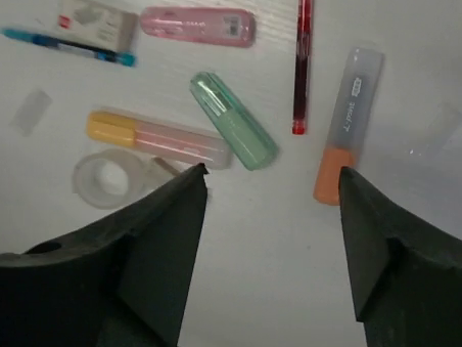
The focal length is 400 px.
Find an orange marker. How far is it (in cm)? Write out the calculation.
Pixel: (352, 113)
Edge pixels: (328, 204), (368, 49)
Apparent size = sqrt((368 - 328)^2 + (204 - 49)^2) = 160 px
Actual size: about 11.5 cm
Depth = focal length * actual size / apparent size = 400 * 11.5 / 160 = 28.8 cm
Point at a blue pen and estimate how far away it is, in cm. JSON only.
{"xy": [56, 43], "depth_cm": 31.6}
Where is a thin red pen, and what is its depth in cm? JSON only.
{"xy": [304, 28], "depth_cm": 28.5}
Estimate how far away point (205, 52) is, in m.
0.31
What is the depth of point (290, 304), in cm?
33.1
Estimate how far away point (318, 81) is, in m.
0.30
